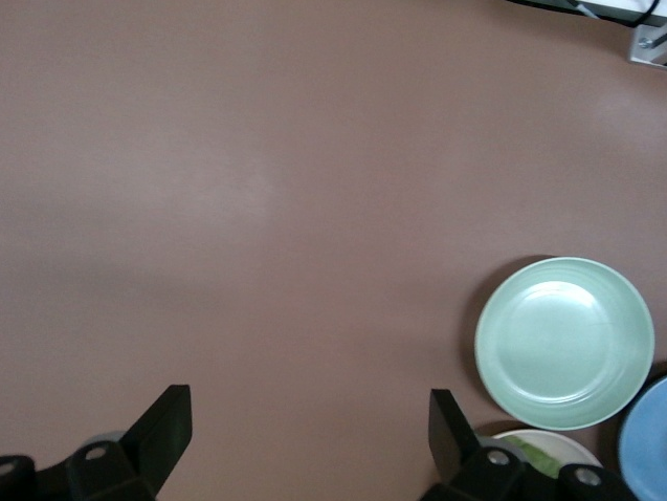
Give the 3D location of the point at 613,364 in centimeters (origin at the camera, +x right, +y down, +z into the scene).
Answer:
(32.2, 13.1, 46.0)

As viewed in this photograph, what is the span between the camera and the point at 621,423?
47.3 centimetres

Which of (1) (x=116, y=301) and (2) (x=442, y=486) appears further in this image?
(1) (x=116, y=301)

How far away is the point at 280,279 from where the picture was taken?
0.482 metres

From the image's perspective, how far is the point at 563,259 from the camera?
0.443 meters

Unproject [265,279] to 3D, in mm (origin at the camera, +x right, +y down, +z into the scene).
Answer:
(-81, 34, 482)

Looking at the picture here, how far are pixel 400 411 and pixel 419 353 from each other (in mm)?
74

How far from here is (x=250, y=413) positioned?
1.602 ft

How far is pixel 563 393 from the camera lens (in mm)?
466

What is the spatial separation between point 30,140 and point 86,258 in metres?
0.154

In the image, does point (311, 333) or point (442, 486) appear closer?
point (442, 486)

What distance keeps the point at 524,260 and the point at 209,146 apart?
0.392 m

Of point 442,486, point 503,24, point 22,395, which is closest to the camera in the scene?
point 442,486

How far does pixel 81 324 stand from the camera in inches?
19.33

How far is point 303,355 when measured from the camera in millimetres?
484

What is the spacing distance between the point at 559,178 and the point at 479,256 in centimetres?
12.9

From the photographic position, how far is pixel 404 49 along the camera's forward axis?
0.468 metres

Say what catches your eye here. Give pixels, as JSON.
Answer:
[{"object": "lettuce", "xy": [535, 456]}]
